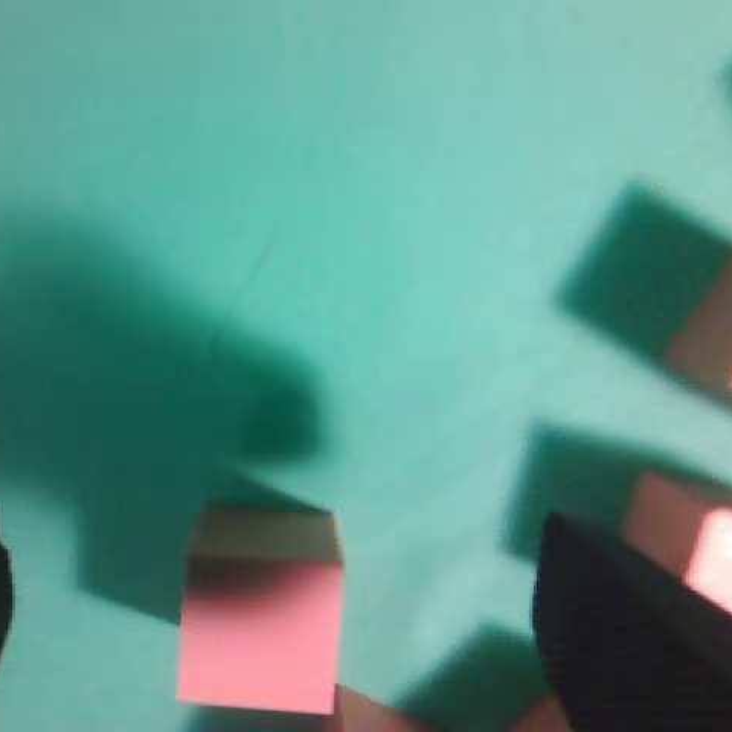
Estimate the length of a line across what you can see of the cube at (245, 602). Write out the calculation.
Actual size ≈ 2.8 cm
Edges: (183, 596), (341, 612)
Size in pixels = √((341 − 183)² + (612 − 596)²) = 159 px
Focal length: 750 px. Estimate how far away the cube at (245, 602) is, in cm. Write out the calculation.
Depth = focal length × actual size ÷ size in pixels = 750 × 2.8 ÷ 159 = 13.2 cm
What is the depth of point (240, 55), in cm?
16.3
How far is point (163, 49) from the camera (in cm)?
16.3
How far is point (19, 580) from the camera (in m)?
0.107
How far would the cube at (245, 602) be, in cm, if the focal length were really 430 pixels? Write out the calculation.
Depth = focal length × actual size ÷ size in pixels = 430 × 2.8 ÷ 159 = 7.6 cm
